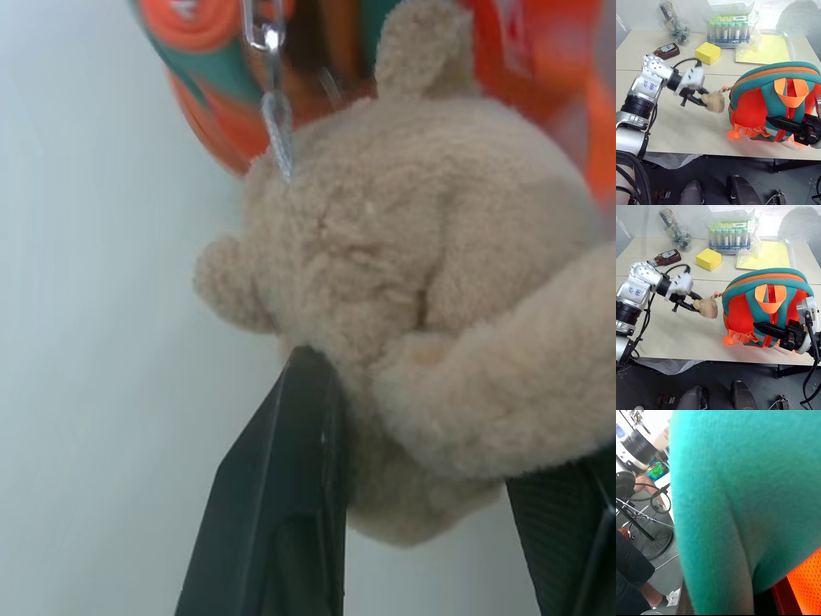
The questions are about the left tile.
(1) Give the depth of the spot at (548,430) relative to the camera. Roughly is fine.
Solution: Approx. 6 centimetres
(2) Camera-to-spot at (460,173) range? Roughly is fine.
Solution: Approx. 8 centimetres
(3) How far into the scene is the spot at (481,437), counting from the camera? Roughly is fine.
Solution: Approx. 6 centimetres
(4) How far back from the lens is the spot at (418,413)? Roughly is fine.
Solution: Approx. 7 centimetres
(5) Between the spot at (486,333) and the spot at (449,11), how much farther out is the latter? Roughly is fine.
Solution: Approx. 3 centimetres
